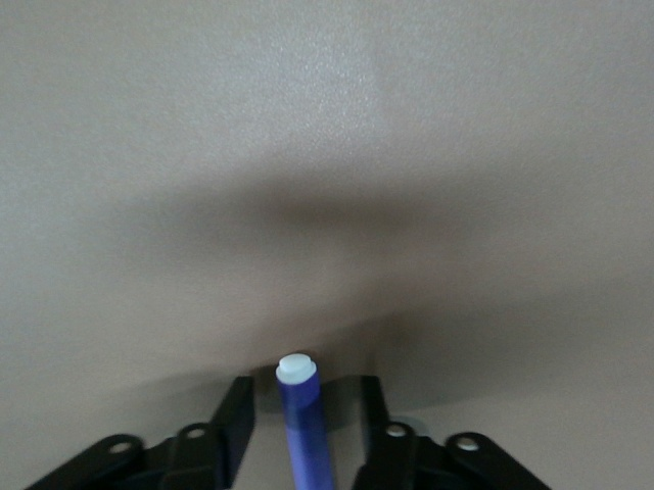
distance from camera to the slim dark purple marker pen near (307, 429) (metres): 0.149
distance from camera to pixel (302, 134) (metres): 0.133
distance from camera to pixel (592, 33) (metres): 0.125
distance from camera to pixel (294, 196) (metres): 0.138
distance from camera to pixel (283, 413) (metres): 0.158
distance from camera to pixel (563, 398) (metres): 0.157
